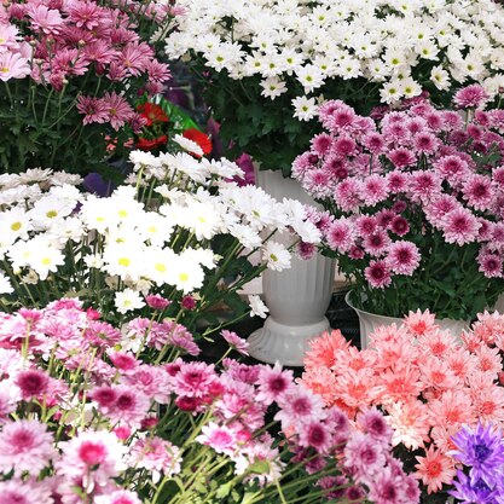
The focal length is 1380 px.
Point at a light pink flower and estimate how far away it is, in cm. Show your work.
Location: (92, 458)
Edge pixels: (56, 465), (126, 451)
Apparent size = √((126 - 56)² + (465 - 451)²) = 71 px
Physical size ≈ 5.8 cm
Depth = focal length · physical size / apparent size = 1380 · 5.8 / 71 = 112.7 cm
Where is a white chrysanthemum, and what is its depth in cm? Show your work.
Location: (36, 255)
Edge pixels: (7, 252), (64, 260)
Apparent size = √((64 - 7)² + (260 - 252)²) = 58 px
Physical size ≈ 5.9 cm
Depth = focal length · physical size / apparent size = 1380 · 5.9 / 58 = 140.4 cm
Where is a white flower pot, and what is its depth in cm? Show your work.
Location: (293, 294)
Edge pixels: (290, 364), (295, 180)
Apparent size = √((295 - 290)² + (364 - 180)²) = 184 px
Physical size ≈ 26.9 cm
Depth = focal length · physical size / apparent size = 1380 · 26.9 / 184 = 201.8 cm
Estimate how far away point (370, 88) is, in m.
1.95
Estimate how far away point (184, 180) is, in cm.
165.4
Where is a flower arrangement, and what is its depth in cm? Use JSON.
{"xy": [457, 200], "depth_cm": 178.9}
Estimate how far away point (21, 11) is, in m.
1.66
